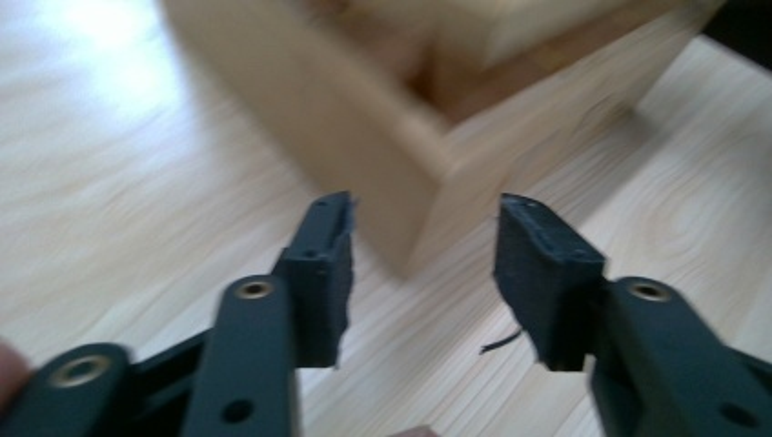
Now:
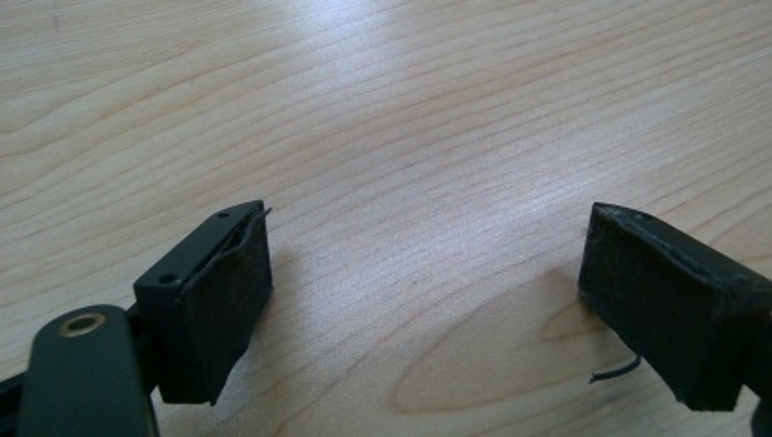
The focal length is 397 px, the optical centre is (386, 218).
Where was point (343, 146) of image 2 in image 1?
out of view
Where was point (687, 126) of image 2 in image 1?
out of view
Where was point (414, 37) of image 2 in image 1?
out of view
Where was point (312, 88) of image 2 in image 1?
out of view
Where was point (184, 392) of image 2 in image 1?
on the gripper
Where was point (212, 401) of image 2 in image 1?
on the gripper
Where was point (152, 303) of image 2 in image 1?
on the gripper
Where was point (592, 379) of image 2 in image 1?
moved
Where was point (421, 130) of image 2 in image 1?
out of view
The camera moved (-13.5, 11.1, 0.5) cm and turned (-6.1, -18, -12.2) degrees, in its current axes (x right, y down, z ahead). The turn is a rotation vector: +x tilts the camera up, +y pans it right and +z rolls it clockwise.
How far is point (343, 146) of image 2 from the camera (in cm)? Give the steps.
In image 1: out of view, so can't triangulate
Depth ≈ 13.1 cm
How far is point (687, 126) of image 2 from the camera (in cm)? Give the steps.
In image 1: out of view, so can't triangulate
Depth ≈ 13.4 cm
